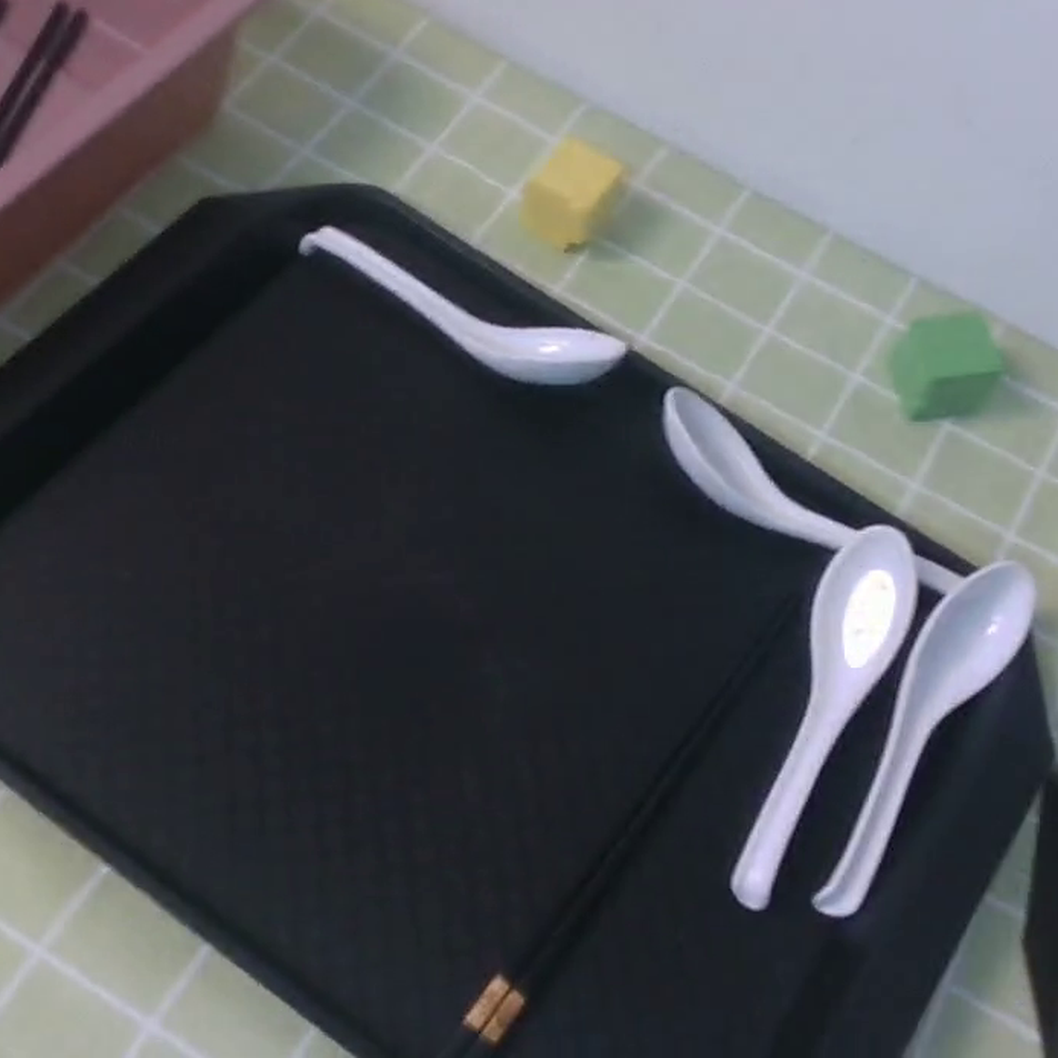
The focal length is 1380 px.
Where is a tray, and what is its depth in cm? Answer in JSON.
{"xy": [317, 598], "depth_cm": 53.6}
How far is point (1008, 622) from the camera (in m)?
0.55
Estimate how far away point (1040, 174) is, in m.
0.58
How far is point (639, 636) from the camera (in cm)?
54.4
